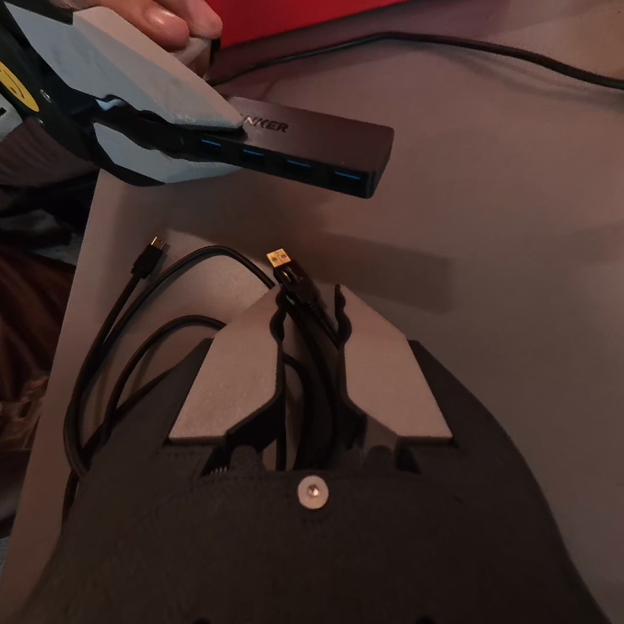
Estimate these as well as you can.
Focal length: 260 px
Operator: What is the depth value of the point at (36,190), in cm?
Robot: 32.4
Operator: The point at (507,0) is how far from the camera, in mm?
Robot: 191
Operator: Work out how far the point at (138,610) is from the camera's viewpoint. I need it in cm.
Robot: 3.7
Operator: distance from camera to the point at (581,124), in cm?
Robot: 15.5
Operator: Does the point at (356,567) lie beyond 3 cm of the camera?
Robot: Yes
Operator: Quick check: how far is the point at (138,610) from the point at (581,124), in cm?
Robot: 26.7
